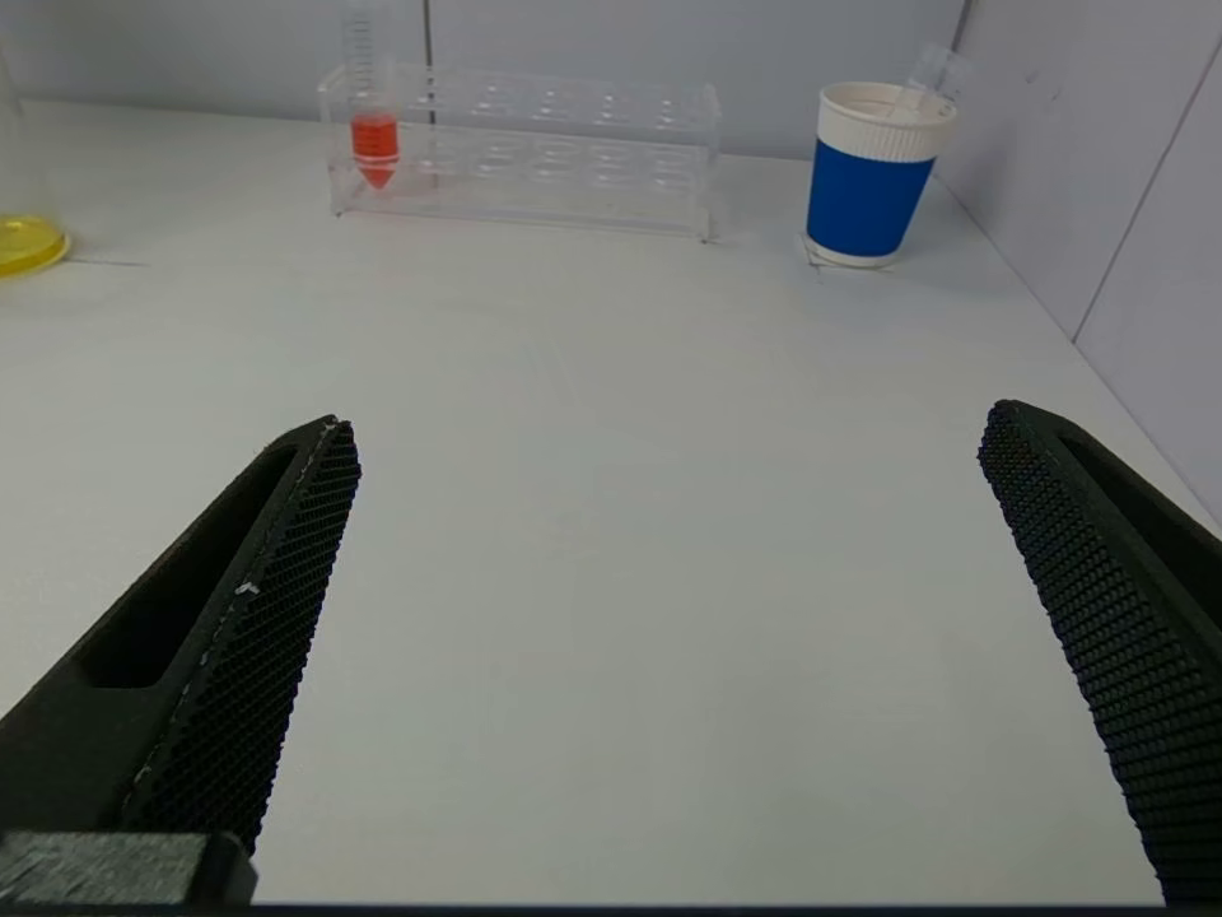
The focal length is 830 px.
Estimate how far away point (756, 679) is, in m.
0.262
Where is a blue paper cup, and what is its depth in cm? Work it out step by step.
Position in the image: (880, 144)
Opposite edges: (870, 266), (890, 85)
Span in pixels = √((890 - 870)² + (266 - 85)²) = 182 px
Actual span ≈ 10.9 cm
Depth = focal length × actual span / span in pixels = 830 × 10.9 / 182 = 49.7 cm
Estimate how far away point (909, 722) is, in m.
0.253
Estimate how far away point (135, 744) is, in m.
0.071
